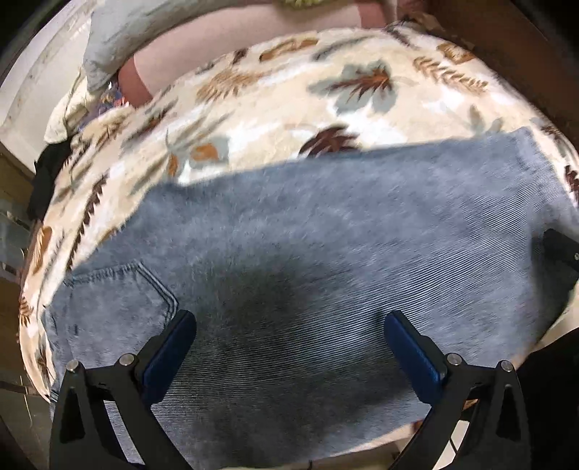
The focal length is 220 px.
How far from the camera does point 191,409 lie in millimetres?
106

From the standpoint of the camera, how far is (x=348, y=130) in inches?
7.43

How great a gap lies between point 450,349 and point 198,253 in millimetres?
179

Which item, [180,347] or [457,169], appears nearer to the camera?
[180,347]

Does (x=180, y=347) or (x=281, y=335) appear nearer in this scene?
(x=180, y=347)

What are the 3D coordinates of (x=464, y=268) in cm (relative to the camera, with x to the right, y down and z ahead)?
(10.9, 1.2, 10.6)

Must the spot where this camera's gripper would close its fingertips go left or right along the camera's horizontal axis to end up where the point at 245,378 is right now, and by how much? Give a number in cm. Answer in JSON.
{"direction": "left", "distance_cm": 2.5}

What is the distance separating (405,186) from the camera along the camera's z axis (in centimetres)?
13.2

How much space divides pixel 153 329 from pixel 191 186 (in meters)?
0.120

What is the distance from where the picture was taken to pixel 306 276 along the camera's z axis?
0.129m

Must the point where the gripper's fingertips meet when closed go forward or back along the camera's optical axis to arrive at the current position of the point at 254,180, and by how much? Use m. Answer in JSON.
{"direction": "forward", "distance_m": 0.029}

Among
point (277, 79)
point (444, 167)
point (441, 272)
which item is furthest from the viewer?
point (277, 79)

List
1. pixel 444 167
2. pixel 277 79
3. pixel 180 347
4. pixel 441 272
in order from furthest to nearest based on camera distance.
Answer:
1. pixel 277 79
2. pixel 444 167
3. pixel 441 272
4. pixel 180 347

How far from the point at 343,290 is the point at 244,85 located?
33.4 cm

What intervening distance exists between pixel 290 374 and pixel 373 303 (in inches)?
2.45

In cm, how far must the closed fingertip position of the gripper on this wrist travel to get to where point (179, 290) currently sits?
8.0

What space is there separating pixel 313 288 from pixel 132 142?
425 mm

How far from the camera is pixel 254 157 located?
201mm

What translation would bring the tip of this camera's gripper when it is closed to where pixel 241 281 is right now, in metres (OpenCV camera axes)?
(-0.029, -0.014, 0.007)

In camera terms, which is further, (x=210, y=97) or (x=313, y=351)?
(x=210, y=97)

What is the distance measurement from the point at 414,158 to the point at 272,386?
0.187 meters

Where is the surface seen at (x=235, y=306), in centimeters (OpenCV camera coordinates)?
(-3.3, 3.6, 13.2)

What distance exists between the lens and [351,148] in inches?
7.05

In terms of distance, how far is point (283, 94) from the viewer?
0.781 ft

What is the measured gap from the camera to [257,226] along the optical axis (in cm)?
14.8

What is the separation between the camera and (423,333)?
102 mm

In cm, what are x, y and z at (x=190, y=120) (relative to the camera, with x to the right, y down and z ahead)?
(-14.6, -19.1, 26.8)
